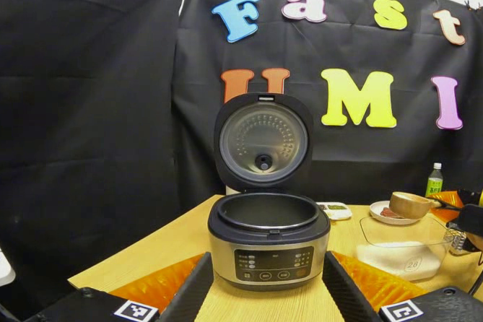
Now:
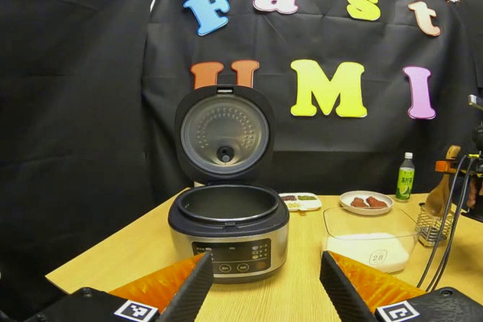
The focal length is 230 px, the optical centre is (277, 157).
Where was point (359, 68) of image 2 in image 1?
[389, 77]
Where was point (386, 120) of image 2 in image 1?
[415, 131]
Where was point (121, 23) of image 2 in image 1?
[150, 28]
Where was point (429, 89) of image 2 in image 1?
[456, 99]
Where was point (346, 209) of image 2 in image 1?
[376, 218]
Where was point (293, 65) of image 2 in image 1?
[323, 74]
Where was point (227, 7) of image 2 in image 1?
[255, 14]
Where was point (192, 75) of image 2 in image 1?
[222, 82]
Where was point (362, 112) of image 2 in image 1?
[392, 123]
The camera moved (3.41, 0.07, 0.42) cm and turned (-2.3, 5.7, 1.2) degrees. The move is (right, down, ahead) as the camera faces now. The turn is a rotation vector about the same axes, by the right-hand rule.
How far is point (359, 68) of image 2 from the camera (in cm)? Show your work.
Same point in image 1: (389, 77)
Lens distortion: too large to triangulate
Estimated depth ≈ 92.5 cm
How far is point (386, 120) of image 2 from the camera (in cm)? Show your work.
Same point in image 1: (415, 131)
Lens distortion: too large to triangulate
Estimated depth ≈ 93.1 cm
